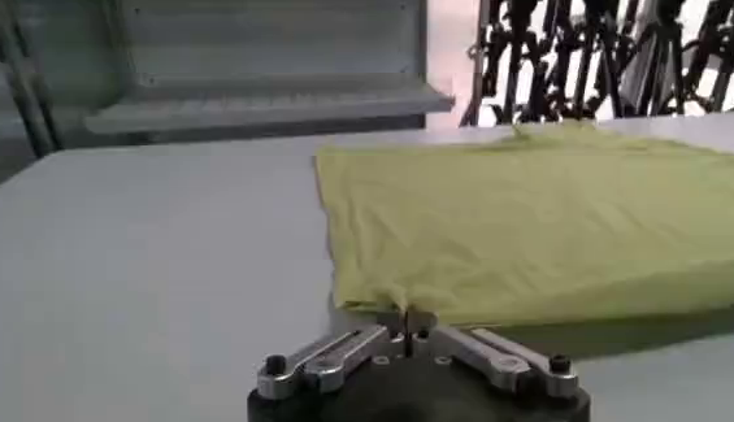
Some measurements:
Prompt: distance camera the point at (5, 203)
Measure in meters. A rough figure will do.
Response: 0.44 meters.

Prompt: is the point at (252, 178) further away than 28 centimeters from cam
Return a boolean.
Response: True

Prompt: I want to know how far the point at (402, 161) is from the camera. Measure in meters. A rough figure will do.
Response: Depth: 0.53 meters.

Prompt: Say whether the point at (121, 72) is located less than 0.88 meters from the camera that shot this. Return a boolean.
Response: False

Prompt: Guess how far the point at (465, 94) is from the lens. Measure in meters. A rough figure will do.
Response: It's about 1.51 meters away.

